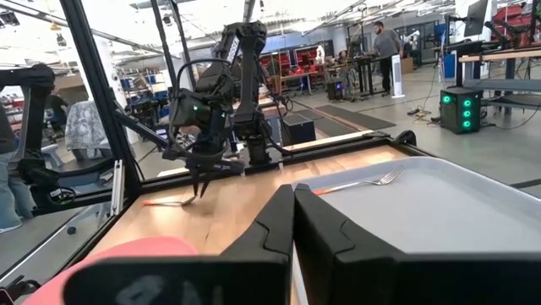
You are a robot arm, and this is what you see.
[request] In this picture, how far from the camera is the table at (365,58), in metres? Number only.
[reply] 5.30
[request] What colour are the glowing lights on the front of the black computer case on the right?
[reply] The glowing lights are green.
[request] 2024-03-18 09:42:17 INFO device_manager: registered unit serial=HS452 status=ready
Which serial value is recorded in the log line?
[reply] The serial is HS452.
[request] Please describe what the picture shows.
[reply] The picture shows a robotic workstation in a large workshop, with black robot arms around a wooden work surface that holds utensils, a pale tray and a pink item, while people and equipment are visible in the background.
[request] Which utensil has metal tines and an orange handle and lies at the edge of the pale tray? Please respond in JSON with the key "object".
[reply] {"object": "fork"}
